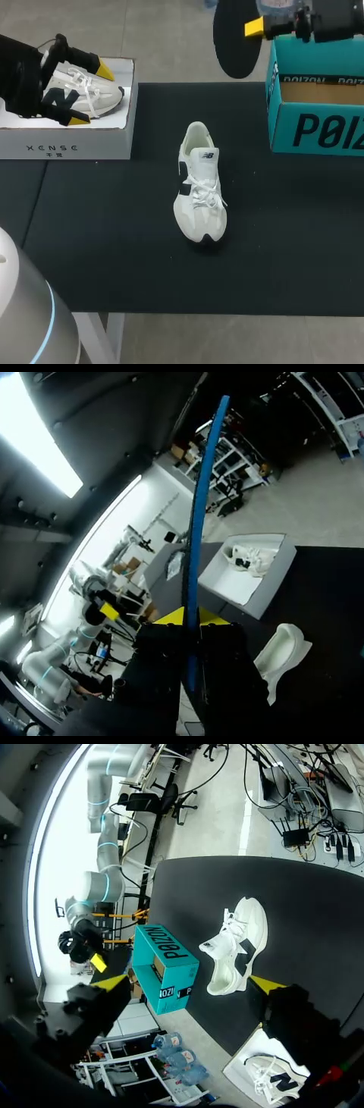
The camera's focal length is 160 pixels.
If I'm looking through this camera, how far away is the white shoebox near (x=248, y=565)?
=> 2 ft.
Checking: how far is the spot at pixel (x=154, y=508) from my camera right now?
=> 15 ft.
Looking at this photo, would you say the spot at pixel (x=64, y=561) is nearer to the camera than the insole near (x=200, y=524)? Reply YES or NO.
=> NO.
